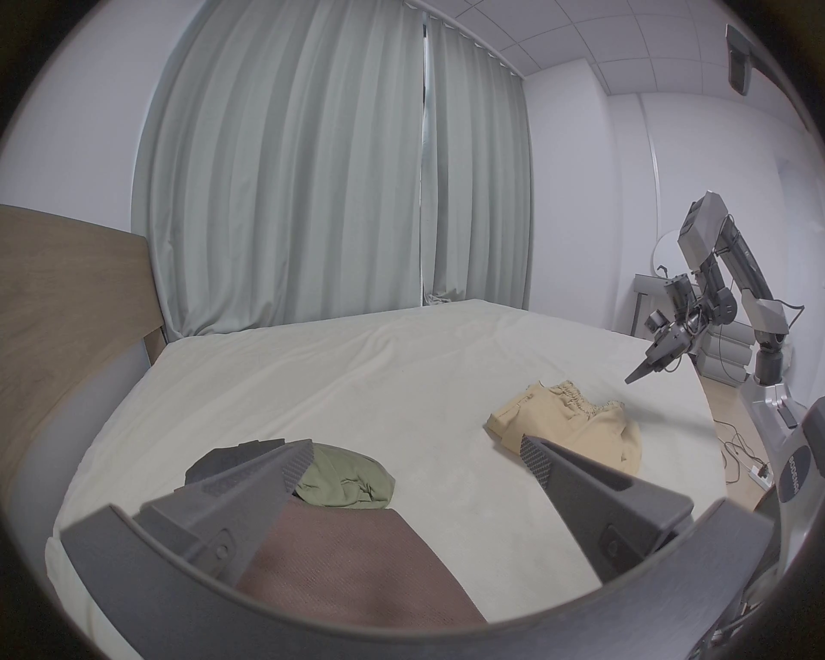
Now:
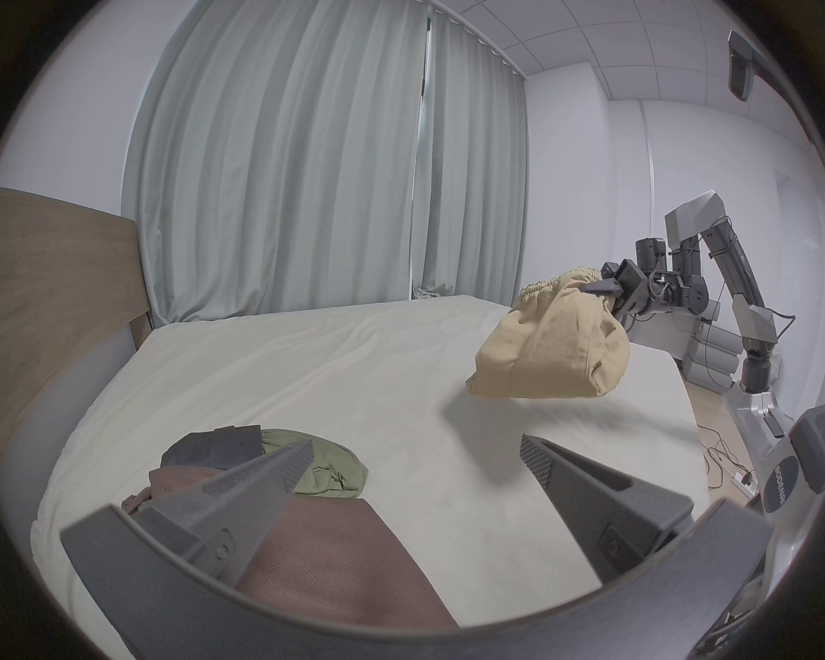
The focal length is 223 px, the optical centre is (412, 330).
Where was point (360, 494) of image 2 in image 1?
[388, 504]
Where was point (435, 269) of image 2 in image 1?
[445, 274]
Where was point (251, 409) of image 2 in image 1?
[272, 423]
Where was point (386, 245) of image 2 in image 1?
[397, 253]
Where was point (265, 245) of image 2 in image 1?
[277, 257]
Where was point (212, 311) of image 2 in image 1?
[227, 324]
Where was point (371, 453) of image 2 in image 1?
[397, 463]
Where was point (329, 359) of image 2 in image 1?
[347, 369]
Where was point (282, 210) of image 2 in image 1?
[292, 223]
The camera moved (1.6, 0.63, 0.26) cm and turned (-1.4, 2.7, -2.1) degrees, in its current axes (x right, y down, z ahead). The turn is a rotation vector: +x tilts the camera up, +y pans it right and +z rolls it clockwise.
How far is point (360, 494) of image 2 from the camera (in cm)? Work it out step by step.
In image 1: (388, 504)
Lens distortion: too large to triangulate
Estimated depth ≈ 23.1 cm
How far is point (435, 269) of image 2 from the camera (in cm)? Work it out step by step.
In image 1: (445, 274)
Lens distortion: small
With the camera's turn undone = (445, 274) rotated by (1.4, -2.7, 2.1) degrees = (437, 270)
Disparity in x = 437 - 435 = 2 px, too small to triangulate
Estimated depth ≈ 151.9 cm
